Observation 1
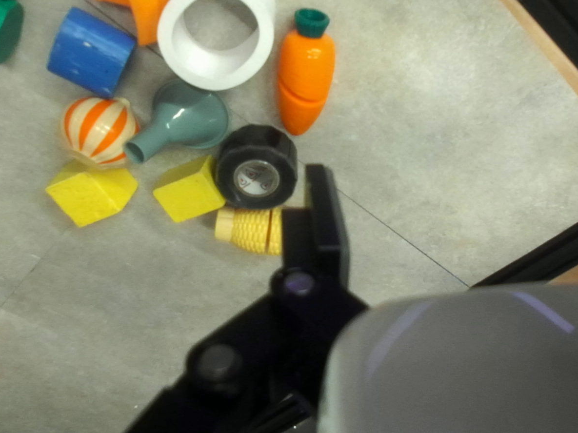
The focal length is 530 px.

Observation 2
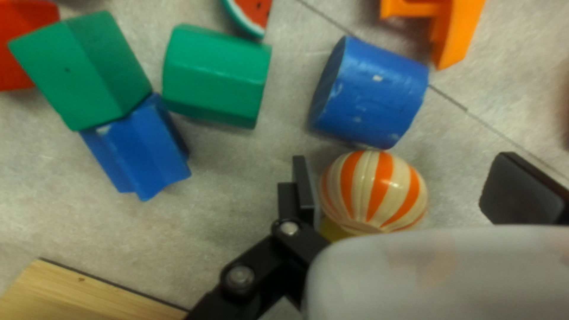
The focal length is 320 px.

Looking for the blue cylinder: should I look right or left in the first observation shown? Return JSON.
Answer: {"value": "left"}
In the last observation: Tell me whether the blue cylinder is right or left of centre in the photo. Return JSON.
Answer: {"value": "right"}
